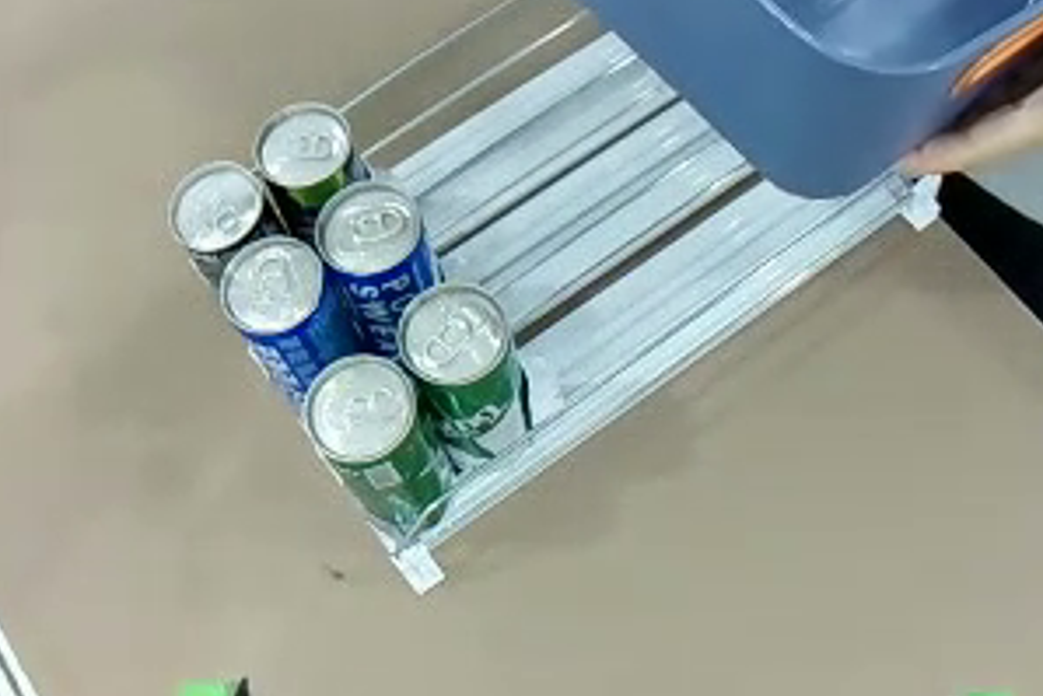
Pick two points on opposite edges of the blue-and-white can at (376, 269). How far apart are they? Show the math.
Physical size ≈ 4.7 cm
Edges: (339, 286), (429, 247)
Size in pixels = √((429 - 339)² + (286 - 247)²) = 98 px
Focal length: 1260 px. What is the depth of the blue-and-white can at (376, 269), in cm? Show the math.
Depth = focal length × physical size / size in pixels = 1260 × 4.7 / 98 = 60.4 cm
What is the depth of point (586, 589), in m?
0.67
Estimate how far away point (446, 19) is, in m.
0.81
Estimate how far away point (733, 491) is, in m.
0.68
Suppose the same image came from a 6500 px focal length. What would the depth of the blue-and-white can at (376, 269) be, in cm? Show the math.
Depth = focal length × physical size / size in pixels = 6500 × 4.7 / 98 = 311.7 cm
